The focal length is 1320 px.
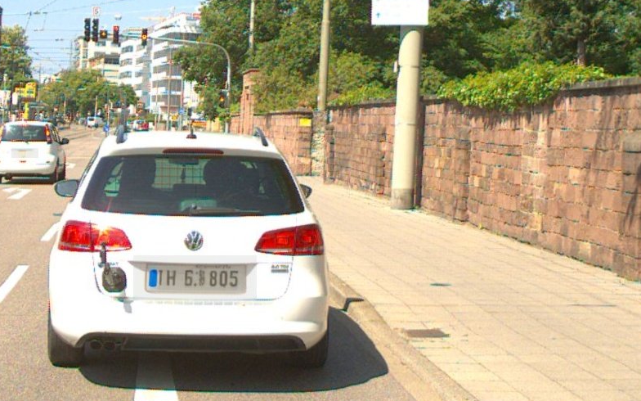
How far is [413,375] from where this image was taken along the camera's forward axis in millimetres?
8333

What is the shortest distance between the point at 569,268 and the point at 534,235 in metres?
3.22

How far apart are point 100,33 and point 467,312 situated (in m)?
55.2

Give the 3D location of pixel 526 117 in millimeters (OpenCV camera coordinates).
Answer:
(2695, -1049, 17752)

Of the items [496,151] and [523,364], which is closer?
[523,364]

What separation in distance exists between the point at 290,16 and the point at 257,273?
5919cm

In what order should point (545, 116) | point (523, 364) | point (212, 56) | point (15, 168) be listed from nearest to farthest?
point (523, 364)
point (545, 116)
point (15, 168)
point (212, 56)

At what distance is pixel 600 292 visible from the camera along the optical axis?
12.0 m

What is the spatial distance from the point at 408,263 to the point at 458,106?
804 cm

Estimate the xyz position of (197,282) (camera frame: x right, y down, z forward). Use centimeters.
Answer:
(-67, 43, 719)

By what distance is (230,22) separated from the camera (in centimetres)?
7379

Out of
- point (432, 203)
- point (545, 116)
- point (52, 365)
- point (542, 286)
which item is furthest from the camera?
point (432, 203)

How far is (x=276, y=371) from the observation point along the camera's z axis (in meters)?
7.94

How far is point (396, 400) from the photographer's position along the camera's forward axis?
296 inches

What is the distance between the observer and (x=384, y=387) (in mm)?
7858

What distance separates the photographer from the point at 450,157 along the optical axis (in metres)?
22.1

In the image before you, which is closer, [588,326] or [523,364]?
[523,364]

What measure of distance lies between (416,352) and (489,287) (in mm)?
3211

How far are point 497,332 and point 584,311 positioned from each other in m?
1.22

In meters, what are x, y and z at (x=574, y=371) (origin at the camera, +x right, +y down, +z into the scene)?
(1.53, 0.98, 8.30)

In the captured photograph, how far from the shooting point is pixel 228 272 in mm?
7148

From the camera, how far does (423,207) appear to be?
23.0m

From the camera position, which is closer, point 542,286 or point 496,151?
point 542,286
